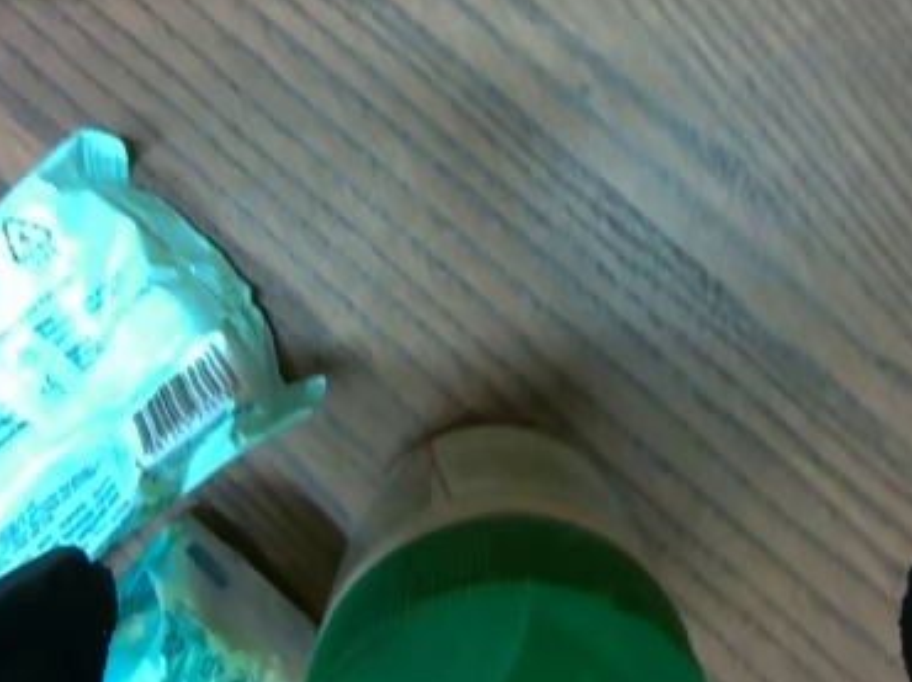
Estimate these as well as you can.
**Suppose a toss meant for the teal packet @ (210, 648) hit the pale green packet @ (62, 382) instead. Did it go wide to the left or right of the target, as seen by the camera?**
left

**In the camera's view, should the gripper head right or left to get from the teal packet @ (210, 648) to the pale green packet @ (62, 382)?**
left

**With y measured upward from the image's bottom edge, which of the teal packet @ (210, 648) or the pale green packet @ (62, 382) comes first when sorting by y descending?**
the pale green packet

